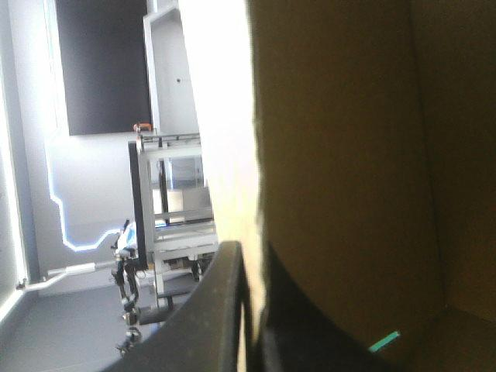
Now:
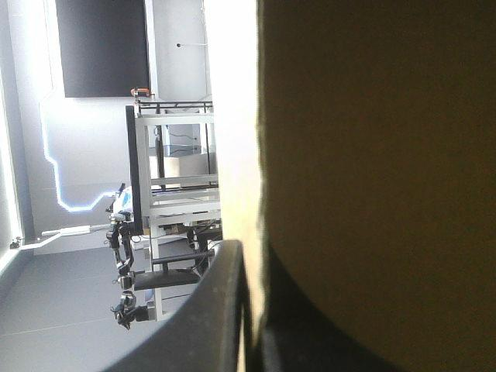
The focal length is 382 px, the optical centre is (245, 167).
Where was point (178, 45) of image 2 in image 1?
[178, 80]
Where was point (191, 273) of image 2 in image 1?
hidden
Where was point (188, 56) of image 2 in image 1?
[188, 90]
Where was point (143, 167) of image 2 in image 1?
[147, 202]
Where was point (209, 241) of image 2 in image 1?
hidden
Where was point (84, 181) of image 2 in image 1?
[89, 219]
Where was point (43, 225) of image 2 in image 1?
[49, 265]
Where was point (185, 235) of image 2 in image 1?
[190, 270]
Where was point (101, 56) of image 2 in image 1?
[104, 97]
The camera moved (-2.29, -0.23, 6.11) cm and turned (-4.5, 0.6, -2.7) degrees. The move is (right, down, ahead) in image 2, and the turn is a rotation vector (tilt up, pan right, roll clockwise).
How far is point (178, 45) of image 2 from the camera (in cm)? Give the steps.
In image 1: (178, 80)
Lens distortion: small
With the camera's turn undone = (178, 80) rotated by (4.5, -0.6, 2.7) degrees = (177, 44)
Parallax in x = 177 - 178 = -1 px, too small to triangulate
Depth ≈ 488.3 cm
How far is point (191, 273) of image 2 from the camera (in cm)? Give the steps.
In image 1: hidden, so can't triangulate
Depth ≈ 285.3 cm
